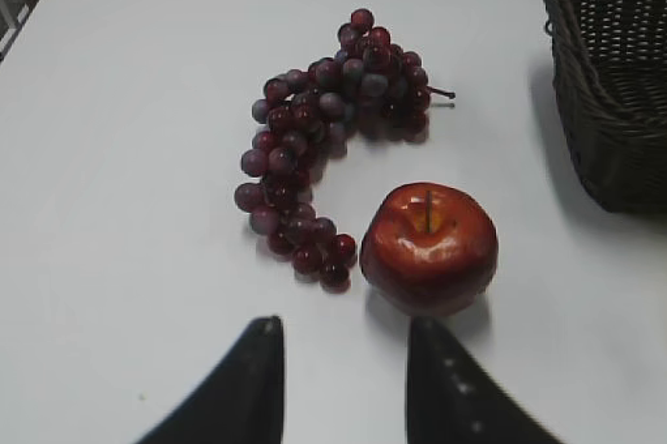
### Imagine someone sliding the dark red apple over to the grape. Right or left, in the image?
Left.

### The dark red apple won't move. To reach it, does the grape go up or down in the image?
Down.

